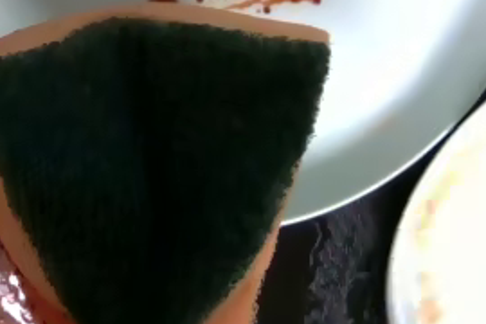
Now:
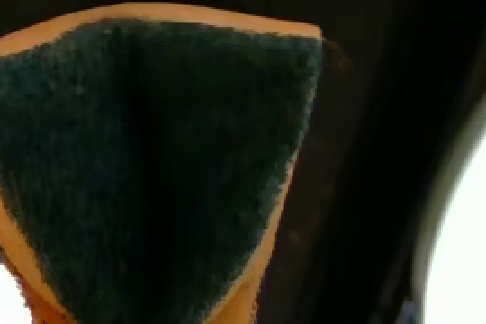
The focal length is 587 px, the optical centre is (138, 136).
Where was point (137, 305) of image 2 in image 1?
on the gripper
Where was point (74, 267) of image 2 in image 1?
on the gripper
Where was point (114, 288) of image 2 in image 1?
on the gripper
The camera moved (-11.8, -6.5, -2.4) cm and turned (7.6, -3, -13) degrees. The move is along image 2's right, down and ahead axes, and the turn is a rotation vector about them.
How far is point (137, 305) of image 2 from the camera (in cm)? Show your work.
Same point in image 1: it moves with the camera, so can't triangulate
Depth ~ 7.8 cm
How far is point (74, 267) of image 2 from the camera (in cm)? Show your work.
Same point in image 1: it moves with the camera, so can't triangulate
Depth ~ 7.9 cm
